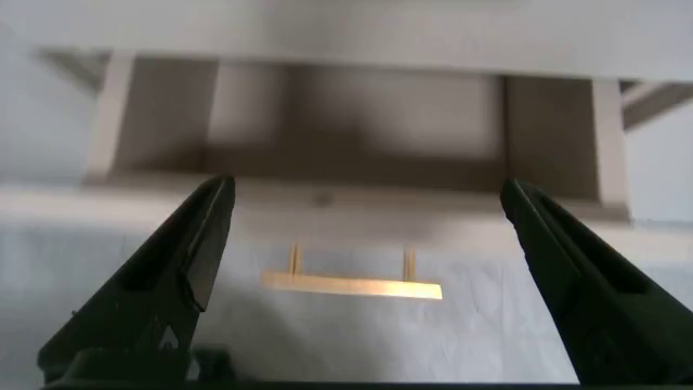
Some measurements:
Looking through the camera, pixel (436,365) is about 0.658 m away.
The depth of pixel (66,285) is 0.725 m.
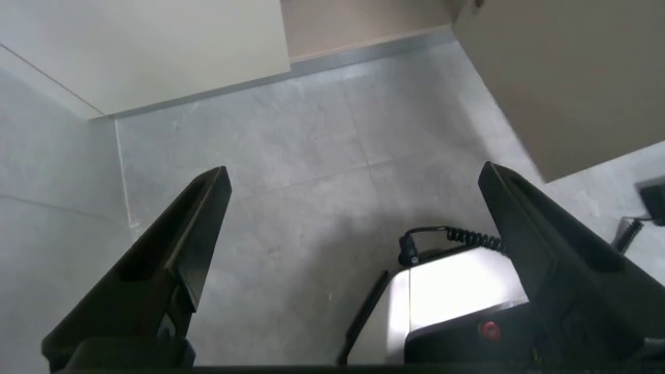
Looking through the camera, pixel (372,233) is about 0.755 m away.
The depth of pixel (19,337) is 0.429 m.
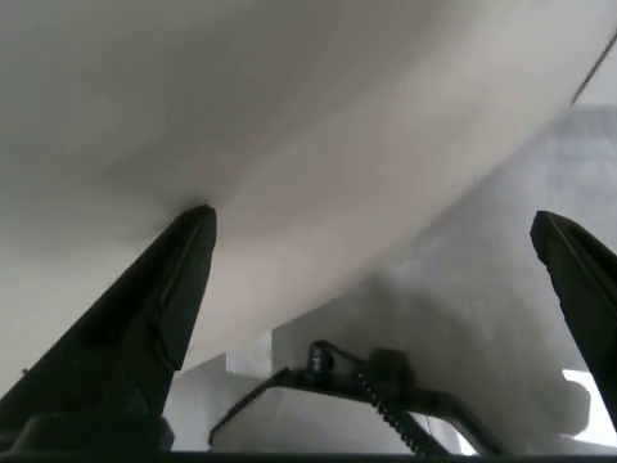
Looking through the camera, pixel (323,328) is about 0.779 m away.
The depth of pixel (478,333) is 0.655 m.
